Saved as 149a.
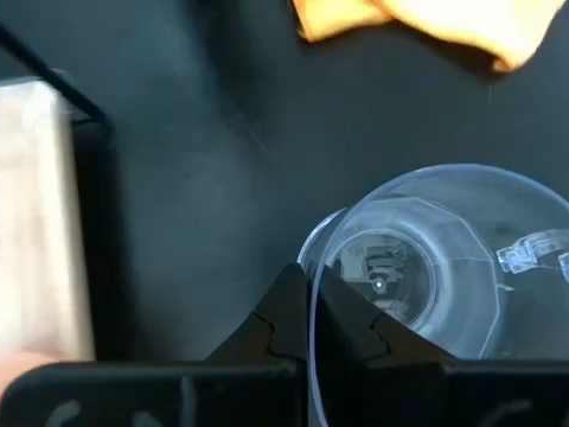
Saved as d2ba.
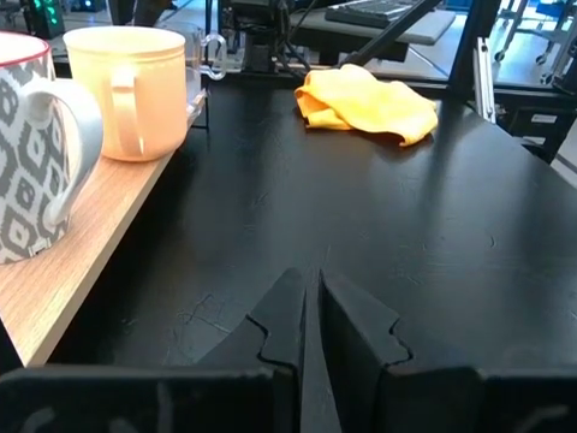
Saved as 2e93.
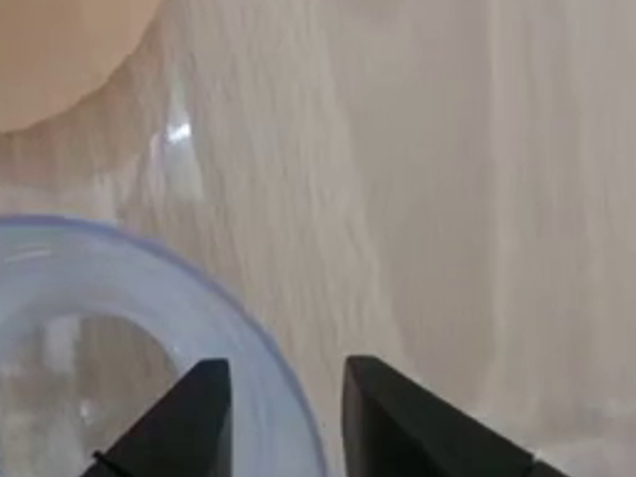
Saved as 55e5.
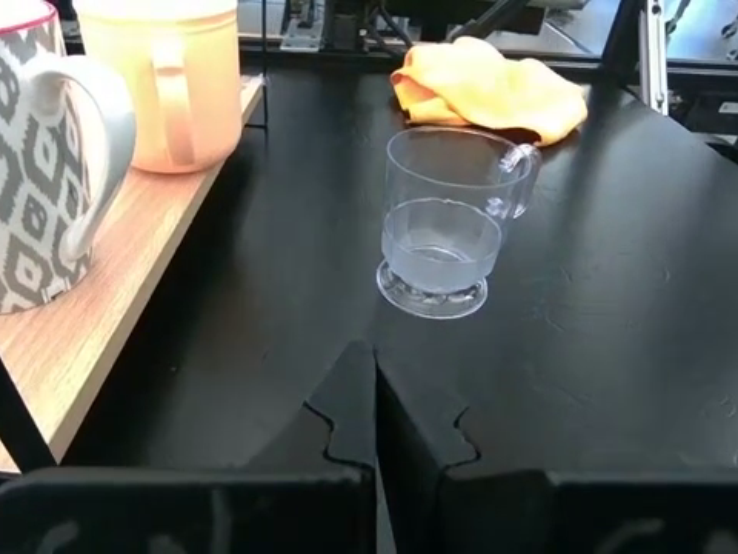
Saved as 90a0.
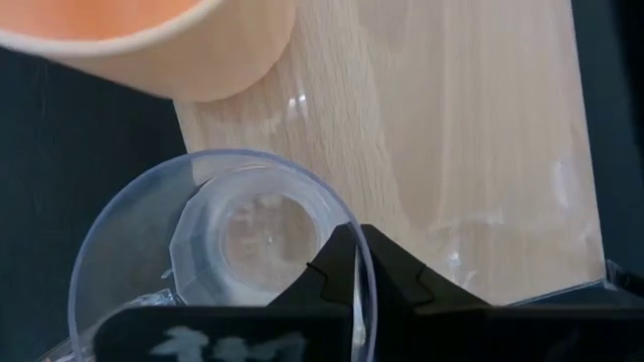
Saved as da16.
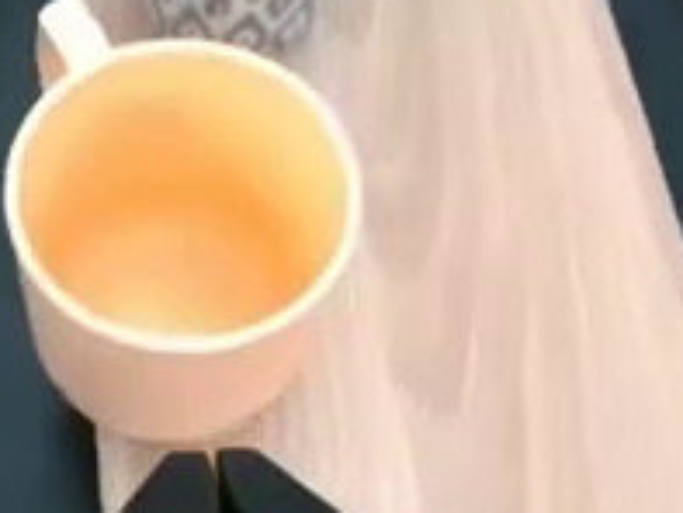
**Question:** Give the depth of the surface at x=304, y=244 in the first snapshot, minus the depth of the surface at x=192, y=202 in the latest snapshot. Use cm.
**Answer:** -11 cm

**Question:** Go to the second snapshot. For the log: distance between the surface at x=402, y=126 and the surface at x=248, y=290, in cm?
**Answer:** Approx. 36 cm

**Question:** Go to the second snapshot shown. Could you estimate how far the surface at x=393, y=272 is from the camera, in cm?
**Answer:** Approx. 30 cm

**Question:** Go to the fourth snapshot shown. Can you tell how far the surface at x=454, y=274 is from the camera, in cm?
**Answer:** Approx. 27 cm

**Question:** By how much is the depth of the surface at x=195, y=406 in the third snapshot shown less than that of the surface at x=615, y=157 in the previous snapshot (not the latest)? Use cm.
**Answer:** 8 cm

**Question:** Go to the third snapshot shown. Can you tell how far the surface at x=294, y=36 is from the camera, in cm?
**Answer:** Approx. 18 cm

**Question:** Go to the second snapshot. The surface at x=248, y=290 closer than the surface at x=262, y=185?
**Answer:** Yep

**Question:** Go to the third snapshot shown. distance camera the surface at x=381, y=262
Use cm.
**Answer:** Approx. 18 cm

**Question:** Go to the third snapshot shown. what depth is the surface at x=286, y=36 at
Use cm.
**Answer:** Approx. 18 cm

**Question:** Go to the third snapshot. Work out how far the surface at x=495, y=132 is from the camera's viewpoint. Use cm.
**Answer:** Approx. 18 cm

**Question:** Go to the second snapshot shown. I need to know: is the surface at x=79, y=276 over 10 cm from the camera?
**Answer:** Yep

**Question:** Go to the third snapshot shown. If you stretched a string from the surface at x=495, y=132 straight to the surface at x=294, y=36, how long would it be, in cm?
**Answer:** Approx. 5 cm

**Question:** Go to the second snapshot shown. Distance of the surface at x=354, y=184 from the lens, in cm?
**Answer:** Approx. 42 cm

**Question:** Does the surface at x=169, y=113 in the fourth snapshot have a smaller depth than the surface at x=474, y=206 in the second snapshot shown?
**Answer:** Yep

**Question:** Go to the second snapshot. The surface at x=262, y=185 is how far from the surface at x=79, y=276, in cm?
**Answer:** Approx. 24 cm

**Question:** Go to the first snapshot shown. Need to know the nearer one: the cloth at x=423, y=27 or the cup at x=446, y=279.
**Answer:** The cup

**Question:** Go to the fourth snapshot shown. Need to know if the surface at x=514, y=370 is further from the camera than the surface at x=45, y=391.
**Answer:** Yep

